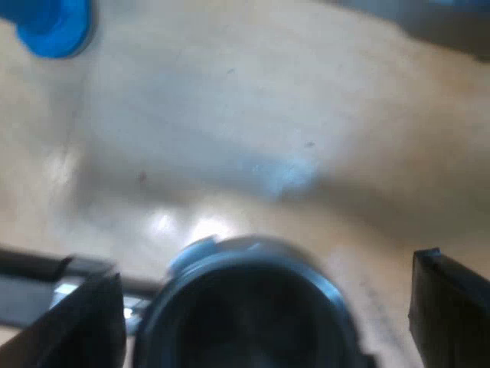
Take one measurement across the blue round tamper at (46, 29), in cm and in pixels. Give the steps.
Real span ~ 4.3 cm
Edges: (16, 29), (90, 29)
Apparent span = 90 - 16 = 74 px
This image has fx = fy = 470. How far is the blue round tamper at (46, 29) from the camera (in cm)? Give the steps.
Distance from the camera = focal length * real span / apparent span = 470 * 4.3 / 74 = 27.3 cm
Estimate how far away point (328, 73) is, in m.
0.251
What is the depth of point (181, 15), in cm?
26.7
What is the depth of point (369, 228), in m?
0.254
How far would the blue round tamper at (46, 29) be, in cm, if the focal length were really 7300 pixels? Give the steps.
Distance from the camera = focal length * real span / apparent span = 7300 * 4.3 / 74 = 424.2 cm
